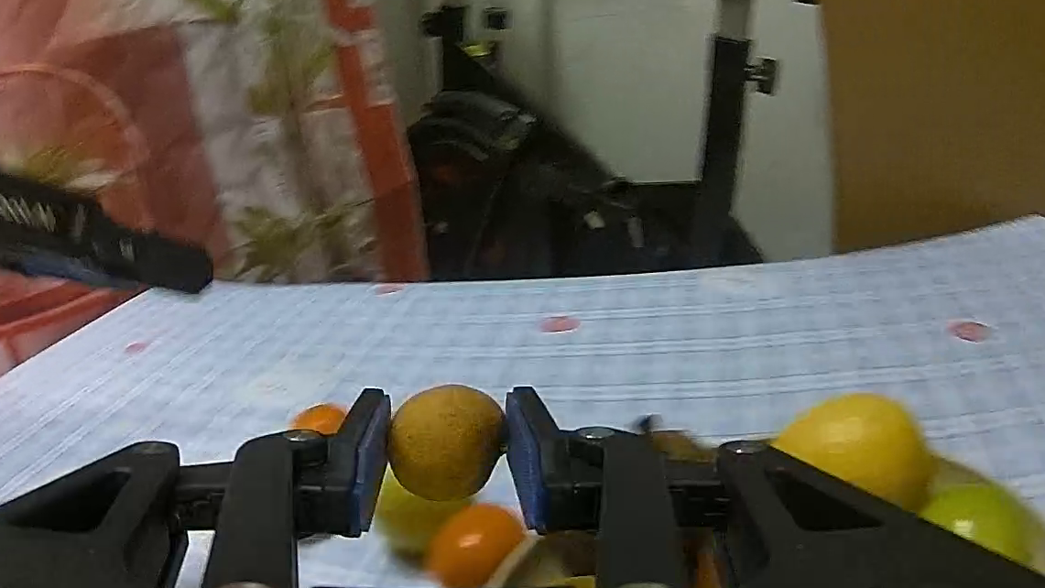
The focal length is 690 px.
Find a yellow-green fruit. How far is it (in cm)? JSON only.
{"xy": [445, 434], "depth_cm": 12.1}
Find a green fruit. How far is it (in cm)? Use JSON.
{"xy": [979, 513], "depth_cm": 14.0}
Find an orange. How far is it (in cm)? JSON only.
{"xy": [465, 550], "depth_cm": 21.7}
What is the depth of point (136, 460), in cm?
8.2
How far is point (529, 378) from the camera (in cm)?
38.3
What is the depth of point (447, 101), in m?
1.334
